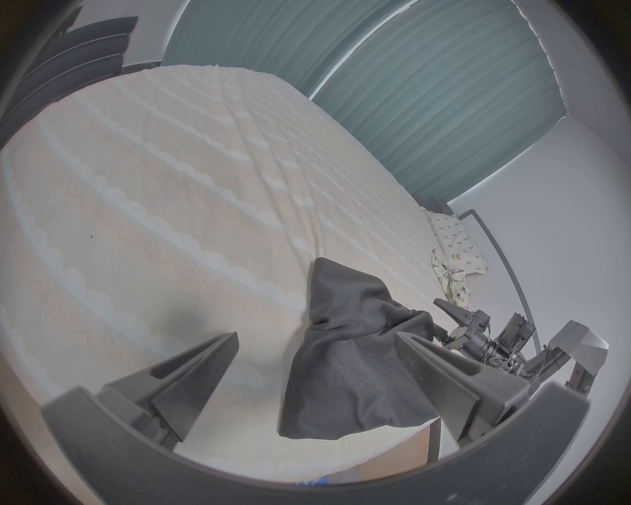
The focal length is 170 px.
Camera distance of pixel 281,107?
I'd estimate 44.5 cm.
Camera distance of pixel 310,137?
I'd estimate 43.6 cm.
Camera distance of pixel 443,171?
I'd estimate 138.2 cm.
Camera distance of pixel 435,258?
I'd estimate 72.5 cm.
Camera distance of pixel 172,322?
I'd estimate 9.1 cm.
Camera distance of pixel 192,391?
I'd estimate 4.7 cm.
